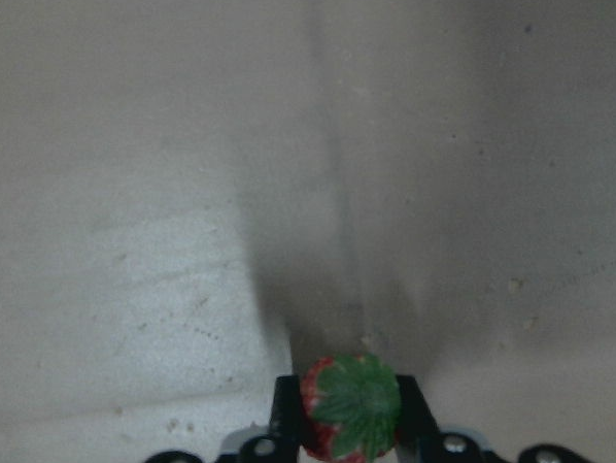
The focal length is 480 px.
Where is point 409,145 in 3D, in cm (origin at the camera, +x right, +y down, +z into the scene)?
(3.1, -2.6, 14.7)

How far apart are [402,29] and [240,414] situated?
0.439 feet

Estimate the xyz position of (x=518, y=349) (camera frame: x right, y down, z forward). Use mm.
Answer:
(69, 39, 157)

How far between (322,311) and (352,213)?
0.034 meters

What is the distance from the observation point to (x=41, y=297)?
15.8cm

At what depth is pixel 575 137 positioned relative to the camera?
14.6cm

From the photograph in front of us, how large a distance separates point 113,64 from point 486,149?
0.382 feet

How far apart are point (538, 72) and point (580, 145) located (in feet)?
0.085

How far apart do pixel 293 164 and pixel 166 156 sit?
0.040m

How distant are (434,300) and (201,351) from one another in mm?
79

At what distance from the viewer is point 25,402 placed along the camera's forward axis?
165 millimetres

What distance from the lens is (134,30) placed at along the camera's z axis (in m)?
0.144

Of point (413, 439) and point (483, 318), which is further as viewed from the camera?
point (483, 318)

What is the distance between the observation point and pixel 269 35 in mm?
143

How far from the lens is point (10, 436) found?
167 millimetres

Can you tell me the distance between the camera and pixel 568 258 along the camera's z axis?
0.152 metres

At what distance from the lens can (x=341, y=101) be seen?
0.146 m

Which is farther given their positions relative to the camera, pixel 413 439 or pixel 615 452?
pixel 615 452

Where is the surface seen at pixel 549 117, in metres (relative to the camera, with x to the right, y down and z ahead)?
(0.073, -0.035, 0.145)

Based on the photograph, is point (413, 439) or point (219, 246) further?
point (219, 246)

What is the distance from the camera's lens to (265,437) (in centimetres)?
11.6
